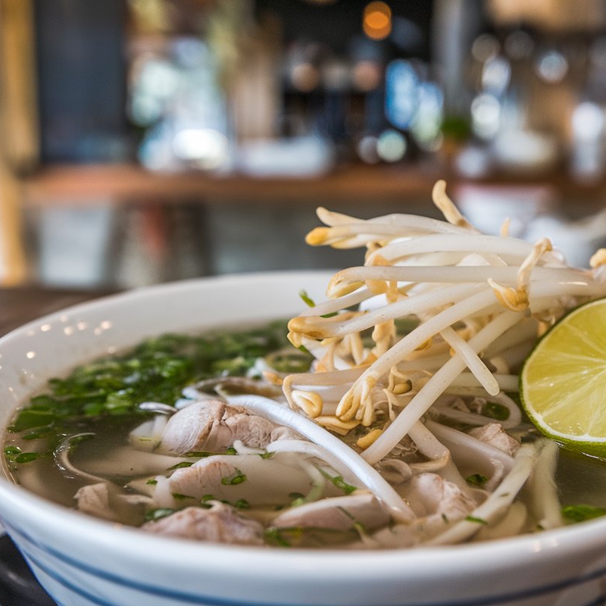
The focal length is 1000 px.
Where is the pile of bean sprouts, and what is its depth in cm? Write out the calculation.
Pixel: (432, 356)
Edge pixels: (307, 453), (548, 239)
Apparent span = sqrt((548 - 307)**2 + (453 - 239)**2) = 322 px
Physical span ~ 8.9 cm
Distance from the camera = focal length * physical span / apparent span = 1000 * 8.9 / 322 = 27.6 cm
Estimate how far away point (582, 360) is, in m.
0.271
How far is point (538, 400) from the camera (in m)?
0.271
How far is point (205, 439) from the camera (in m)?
0.261
